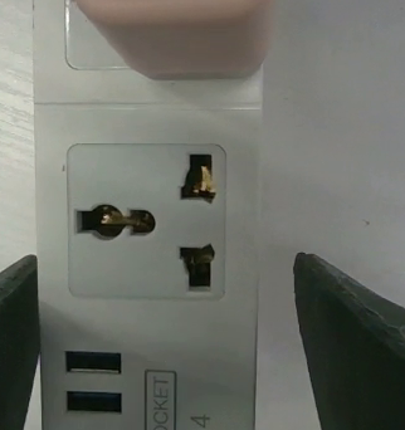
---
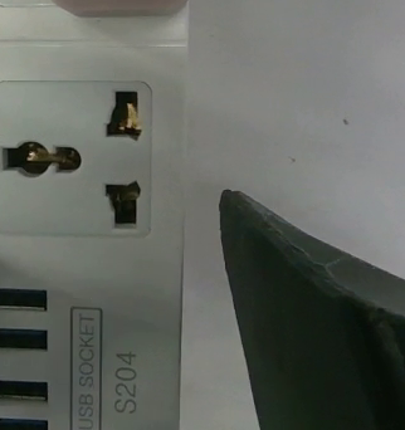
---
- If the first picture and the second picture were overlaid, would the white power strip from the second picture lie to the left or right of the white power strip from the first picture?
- left
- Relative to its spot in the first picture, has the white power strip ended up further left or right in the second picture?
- left
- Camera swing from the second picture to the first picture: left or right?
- left
